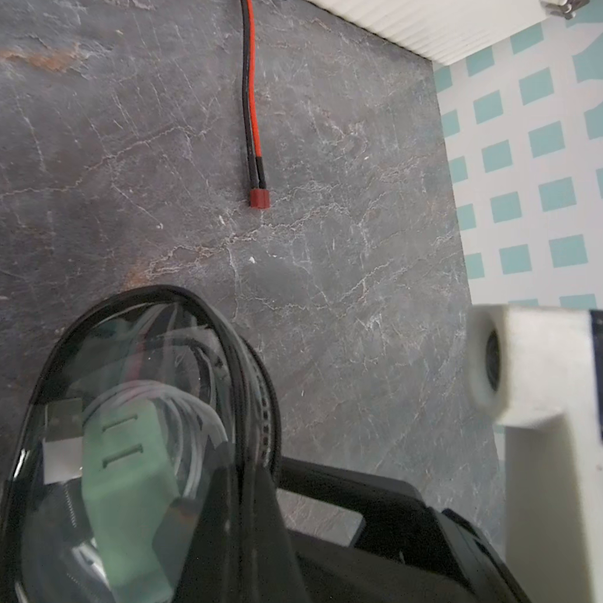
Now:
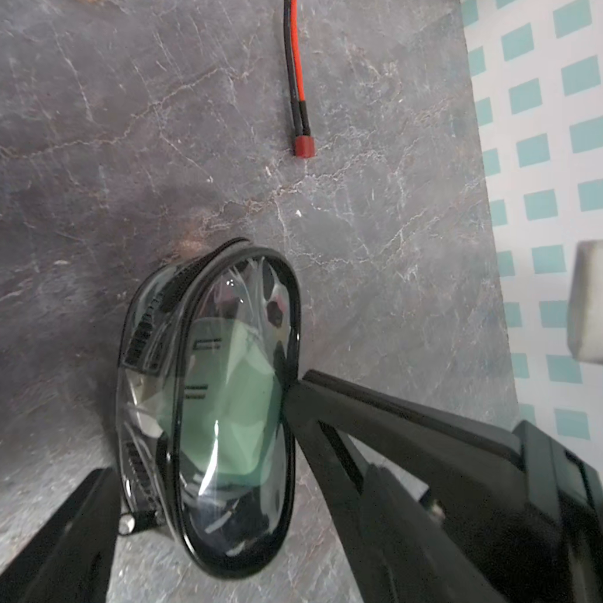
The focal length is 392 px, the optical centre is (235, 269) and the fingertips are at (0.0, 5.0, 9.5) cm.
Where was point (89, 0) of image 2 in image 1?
[51, 68]
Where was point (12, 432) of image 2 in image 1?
out of view
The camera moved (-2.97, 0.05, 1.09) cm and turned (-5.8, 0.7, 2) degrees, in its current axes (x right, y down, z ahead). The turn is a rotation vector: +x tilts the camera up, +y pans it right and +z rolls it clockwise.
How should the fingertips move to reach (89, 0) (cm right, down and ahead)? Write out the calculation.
Match in image 1: (51, 68)
Lens distortion: small
With the camera's turn undone = (51, 68) rotated by (5.8, -0.7, -2) degrees = (26, 21)
Parallax in x = 26 - 89 = -63 px
Pixels from centre = 26 - 235 = -209 px
Depth = (focal length * move right - pixels from centre * move ahead) / parallax = (392 * (-2.97) - (-209) * 1.09) / (-63) = (-1164.24 - (-227.81)) / (-63) = -936.43 / (-63) = 14.9 cm
Right of the camera ~ -5.5 cm
Down from the camera ~ -9.6 cm
Offset = (right, down, depth) - fingertips = (-5.5, -9.6, 14.9) - (0.0, 5.0, 9.5) = (-5.5, -14.6, 5.4) cm
Between the fingers? no
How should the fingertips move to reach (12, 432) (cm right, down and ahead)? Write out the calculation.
Match in image 1: out of view, so can't triangulate
Estimated depth ~ 12.2 cm
Right of the camera ~ -6.9 cm
Down from the camera ~ 4.8 cm
Offset = (right, down, depth) - fingertips = (-6.9, 4.8, 12.2) - (0.0, 5.0, 9.5) = (-6.9, -0.2, 2.7) cm
Between the fingers? no
